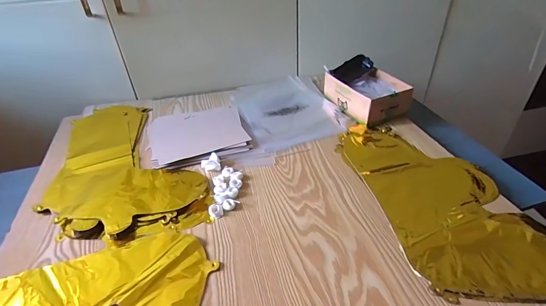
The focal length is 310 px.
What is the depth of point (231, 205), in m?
0.524
